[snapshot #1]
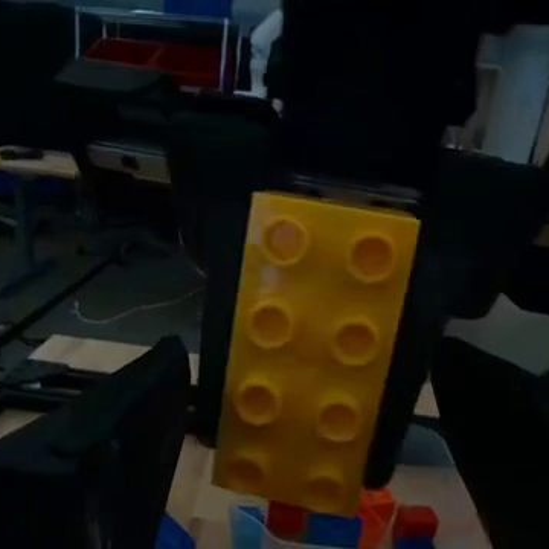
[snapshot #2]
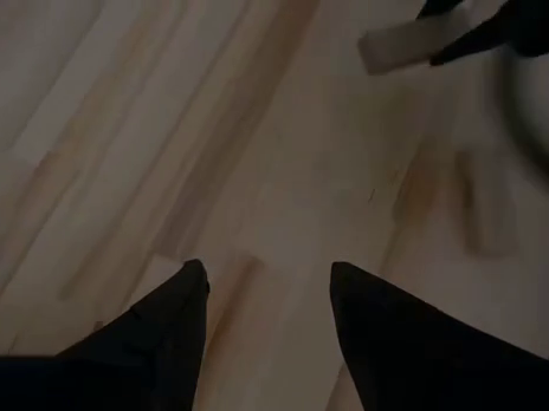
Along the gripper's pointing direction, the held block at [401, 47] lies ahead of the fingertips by 16.7 cm.
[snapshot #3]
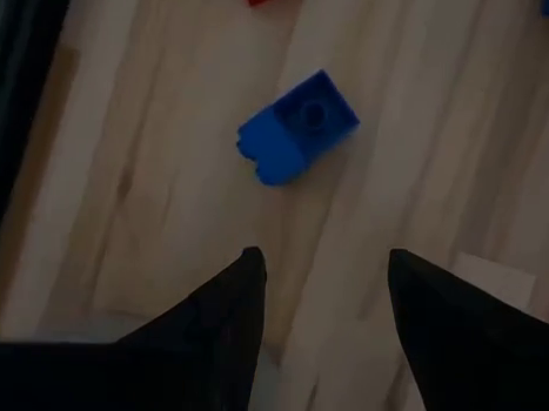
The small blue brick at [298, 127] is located 9.1 cm from the end effector's fingertips.
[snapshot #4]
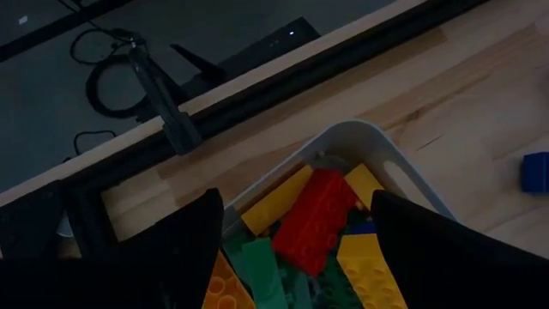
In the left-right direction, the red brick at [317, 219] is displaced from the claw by 1.5 cm right.
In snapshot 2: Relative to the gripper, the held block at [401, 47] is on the right.
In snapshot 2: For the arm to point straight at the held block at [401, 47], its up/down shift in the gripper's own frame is 7.4 cm up.
